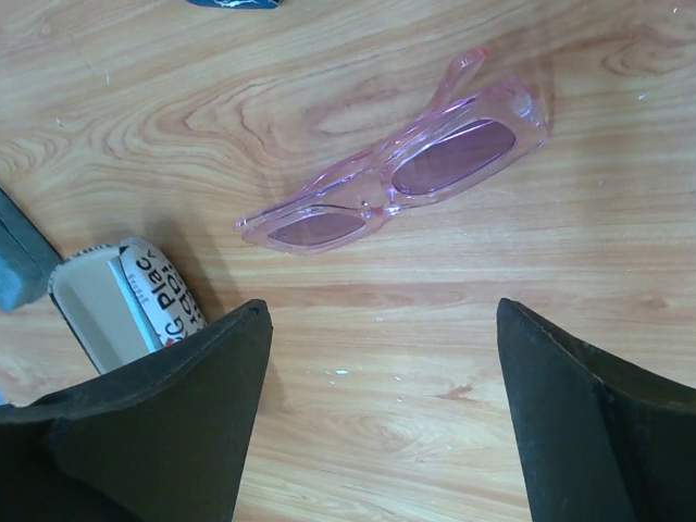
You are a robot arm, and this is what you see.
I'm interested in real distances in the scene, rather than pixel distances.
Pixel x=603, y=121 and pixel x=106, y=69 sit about 26.1 centimetres from each other.
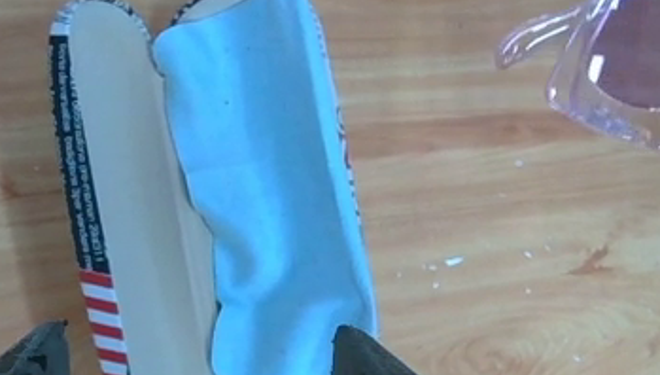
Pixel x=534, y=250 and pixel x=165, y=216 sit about 17.6 centimetres from each other.
